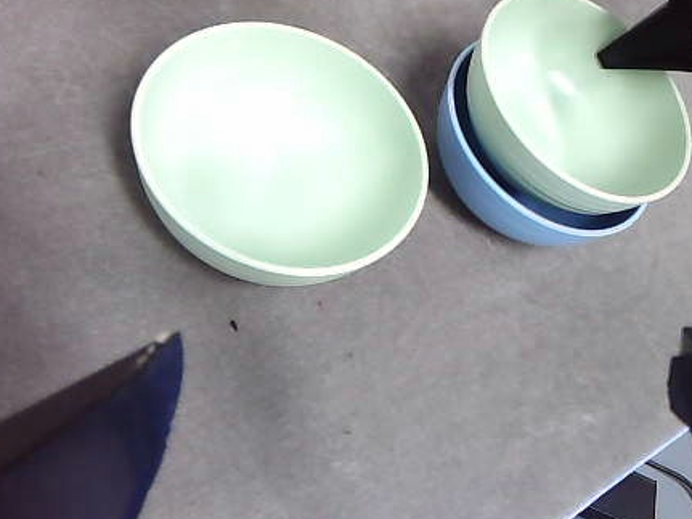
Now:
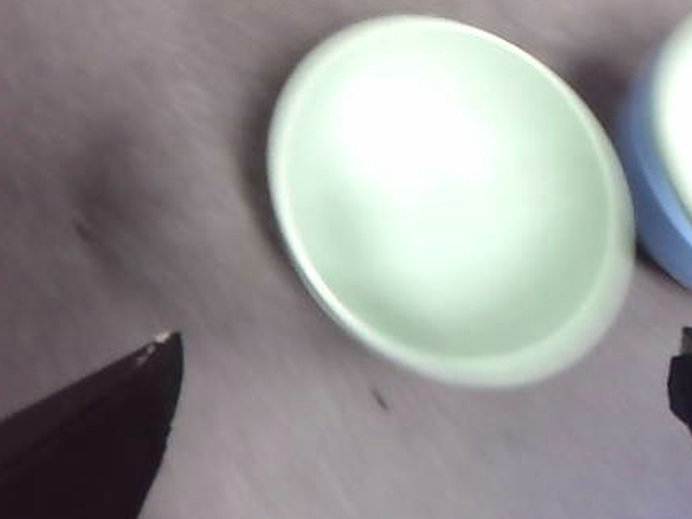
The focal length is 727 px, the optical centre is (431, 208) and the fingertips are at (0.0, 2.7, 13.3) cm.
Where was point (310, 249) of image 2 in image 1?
[172, 198]
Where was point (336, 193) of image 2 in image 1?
[191, 160]
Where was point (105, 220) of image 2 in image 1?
out of view
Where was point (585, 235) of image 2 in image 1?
[404, 184]
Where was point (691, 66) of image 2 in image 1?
[498, 48]
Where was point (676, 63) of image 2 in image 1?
[485, 46]
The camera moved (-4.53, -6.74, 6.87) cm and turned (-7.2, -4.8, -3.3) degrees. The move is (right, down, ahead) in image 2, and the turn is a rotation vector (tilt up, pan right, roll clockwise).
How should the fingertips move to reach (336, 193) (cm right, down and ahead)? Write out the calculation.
Match in image 1: (191, 160)
Lens distortion: small
Without the rotation = (191, 160) rotated by (7.2, 4.8, 3.3) degrees = (259, 57)
Disparity in y = 57 − 193 = -136 px
Pixels from centre = 57 − 208 = -151 px
Depth = (focal length × move down − pixels from centre × move ahead) / disparity = (727 × (-6.74) − (-151) × 6.87) / (-136) = (-4899.98 − (-1037.37)) / (-136) = -3862.61 / (-136) = 28.4 cm
Right of the camera = (x − centre x) × depth / focal length = (336 − 431) × 28.4 / 727 = -3.7 cm
Down from the camera = (y − centre y) × depth / focal length = (193 − 208) × 28.4 / 727 = -0.6 cm
From the fingertips = (right, down, depth) − fingertips = (-3.7, -0.6, 28.4) − (0.0, 2.7, 13.3) = (-3.7, -3.3, 15.1) cm
Between the fingers? no
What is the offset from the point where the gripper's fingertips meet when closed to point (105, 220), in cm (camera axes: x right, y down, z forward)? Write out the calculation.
Match in image 1: out of view, so can't triangulate
Depth ≈ 27.0 cm
Right of the camera = (x − centre x) × depth / focal length = (105 − 431) × 27.0 / 727 = -12.1 cm
Down from the camera = (y − centre y) × depth / focal length = (220 − 208) × 27.0 / 727 = 0.4 cm
From the fingertips = (right, down, depth) − fingertips = (-12.1, 0.4, 27.0) − (0.0, 2.7, 13.3) = (-12.1, -2.3, 13.7) cm
Between the fingers? no
